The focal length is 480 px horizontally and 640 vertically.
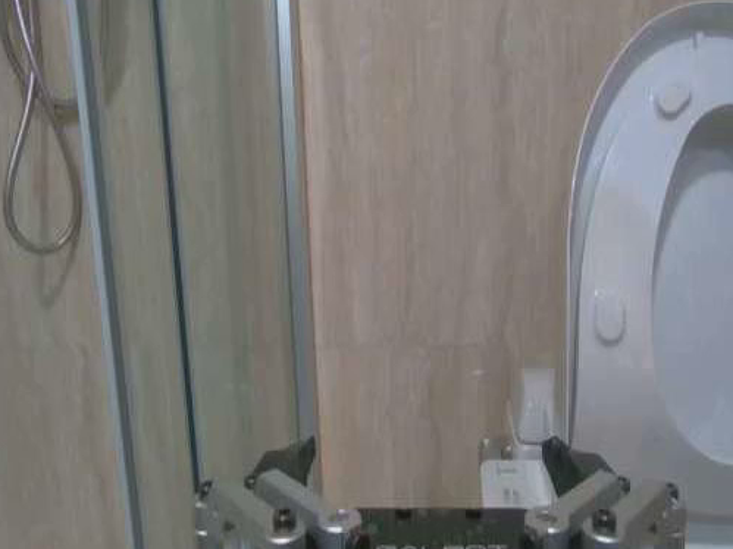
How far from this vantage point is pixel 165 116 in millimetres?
507

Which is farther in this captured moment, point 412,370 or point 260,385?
point 412,370

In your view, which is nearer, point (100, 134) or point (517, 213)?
point (100, 134)

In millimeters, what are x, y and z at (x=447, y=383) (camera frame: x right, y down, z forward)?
(148, 151, 865)

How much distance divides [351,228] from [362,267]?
58 mm

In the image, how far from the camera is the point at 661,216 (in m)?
0.559

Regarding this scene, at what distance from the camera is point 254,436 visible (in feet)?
2.462

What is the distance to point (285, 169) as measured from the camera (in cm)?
85.4

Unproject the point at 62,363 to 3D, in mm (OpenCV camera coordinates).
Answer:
(-611, 136, 1014)

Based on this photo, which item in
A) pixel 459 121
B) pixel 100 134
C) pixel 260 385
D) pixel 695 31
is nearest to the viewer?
pixel 100 134

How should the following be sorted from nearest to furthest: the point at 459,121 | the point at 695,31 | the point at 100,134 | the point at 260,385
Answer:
the point at 100,134 → the point at 695,31 → the point at 260,385 → the point at 459,121

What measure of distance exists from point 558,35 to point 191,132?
2.025ft

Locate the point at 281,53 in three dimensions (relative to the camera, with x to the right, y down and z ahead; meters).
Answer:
(-0.146, -0.285, 0.853)

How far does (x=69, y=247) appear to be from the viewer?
987mm

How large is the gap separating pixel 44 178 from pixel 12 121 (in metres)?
0.098

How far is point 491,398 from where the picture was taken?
861 mm

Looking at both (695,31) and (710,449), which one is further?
(695,31)

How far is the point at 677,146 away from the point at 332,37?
0.587 m

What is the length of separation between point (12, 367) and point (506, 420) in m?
0.998

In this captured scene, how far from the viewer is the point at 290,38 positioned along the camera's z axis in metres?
0.858

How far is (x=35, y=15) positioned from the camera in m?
0.943

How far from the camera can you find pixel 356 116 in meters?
0.881

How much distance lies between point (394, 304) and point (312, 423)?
0.758ft
